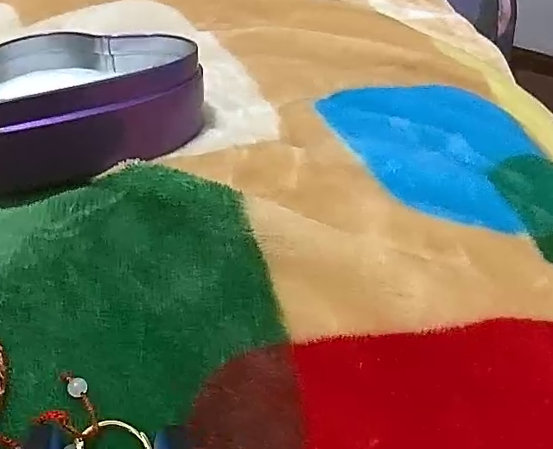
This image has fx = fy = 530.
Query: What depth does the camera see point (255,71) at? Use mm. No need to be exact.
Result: About 250 millimetres.
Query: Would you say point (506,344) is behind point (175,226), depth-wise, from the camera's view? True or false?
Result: False.
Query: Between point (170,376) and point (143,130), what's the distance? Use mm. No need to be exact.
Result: About 96 millimetres.
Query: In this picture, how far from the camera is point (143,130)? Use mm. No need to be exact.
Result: About 185 millimetres.
